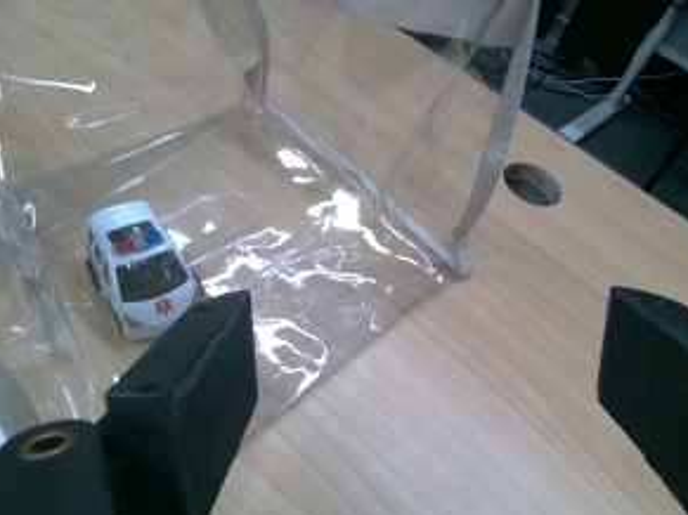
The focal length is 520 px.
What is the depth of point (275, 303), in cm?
28.4
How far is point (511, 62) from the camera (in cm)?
22.6
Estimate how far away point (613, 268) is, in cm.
37.4
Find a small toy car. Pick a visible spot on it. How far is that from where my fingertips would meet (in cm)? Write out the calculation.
Where the fingertips would meet: pixel (425, 313), depth ≈ 11.2 cm
Small toy car: pixel (147, 282), depth ≈ 23.6 cm
Forward = object depth - fingertip depth = 23.6 - 11.2 = 12.4 cm
Right of the fingertips ≈ -11.8 cm
Down from the fingertips ≈ -0.7 cm
Distance = √(forward² + right² + down²) = √(12.4² + (-11.8)² + (-0.7)²) = 17.1 cm
